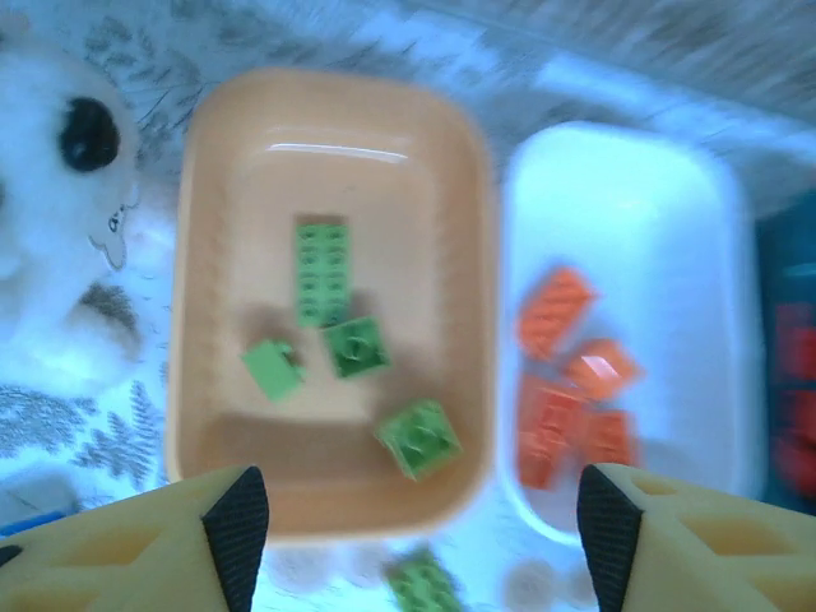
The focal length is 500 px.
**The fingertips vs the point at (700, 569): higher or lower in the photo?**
Higher.

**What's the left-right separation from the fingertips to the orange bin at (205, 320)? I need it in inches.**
Left by 4.5 in.

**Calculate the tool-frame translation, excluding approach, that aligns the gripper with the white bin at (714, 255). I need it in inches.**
Right by 8.4 in; down by 1.9 in.

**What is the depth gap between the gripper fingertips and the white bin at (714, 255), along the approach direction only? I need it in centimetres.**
26.3 cm.

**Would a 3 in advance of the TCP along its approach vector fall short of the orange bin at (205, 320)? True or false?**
True.

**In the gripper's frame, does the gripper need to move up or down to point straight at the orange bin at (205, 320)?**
Down.

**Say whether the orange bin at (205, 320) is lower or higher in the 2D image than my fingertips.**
Higher.

